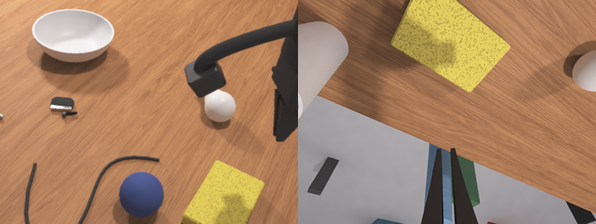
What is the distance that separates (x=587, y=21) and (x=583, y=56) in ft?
0.128

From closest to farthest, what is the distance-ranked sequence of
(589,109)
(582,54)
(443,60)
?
1. (443,60)
2. (582,54)
3. (589,109)

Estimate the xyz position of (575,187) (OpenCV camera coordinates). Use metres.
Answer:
(0.320, 0.186, 0.433)

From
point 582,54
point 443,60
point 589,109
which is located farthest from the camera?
point 589,109

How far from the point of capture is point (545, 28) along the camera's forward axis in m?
0.203

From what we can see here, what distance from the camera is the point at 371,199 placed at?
2.169 metres

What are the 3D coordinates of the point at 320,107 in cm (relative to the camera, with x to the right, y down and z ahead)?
(-92.2, -3.6, 127.2)

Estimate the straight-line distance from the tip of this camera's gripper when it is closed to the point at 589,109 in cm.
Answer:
28.4

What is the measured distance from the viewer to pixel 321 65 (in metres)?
0.155

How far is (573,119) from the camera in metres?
0.293

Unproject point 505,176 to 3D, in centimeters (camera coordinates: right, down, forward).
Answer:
(63.5, 70.6, 189.5)

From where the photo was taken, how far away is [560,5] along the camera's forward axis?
18.9cm

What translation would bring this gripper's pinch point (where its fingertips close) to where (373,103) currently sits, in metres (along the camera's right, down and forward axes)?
(-0.112, -0.039, 0.150)

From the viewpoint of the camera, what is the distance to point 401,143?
153.5 cm

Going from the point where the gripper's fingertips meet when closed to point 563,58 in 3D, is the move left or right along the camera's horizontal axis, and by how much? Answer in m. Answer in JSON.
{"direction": "right", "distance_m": 0.151}

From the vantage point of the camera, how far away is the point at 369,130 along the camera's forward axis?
4.668 ft

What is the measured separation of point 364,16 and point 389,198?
2.365 m

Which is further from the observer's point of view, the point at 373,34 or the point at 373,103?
the point at 373,103

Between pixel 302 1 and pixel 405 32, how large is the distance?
113 millimetres

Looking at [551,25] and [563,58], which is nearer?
[551,25]

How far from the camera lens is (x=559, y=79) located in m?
0.245

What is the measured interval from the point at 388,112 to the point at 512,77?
7.62 inches

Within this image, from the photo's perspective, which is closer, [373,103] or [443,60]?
[443,60]

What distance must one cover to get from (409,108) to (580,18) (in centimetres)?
24.4

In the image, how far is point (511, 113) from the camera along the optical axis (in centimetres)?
28.2

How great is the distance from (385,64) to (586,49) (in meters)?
0.255
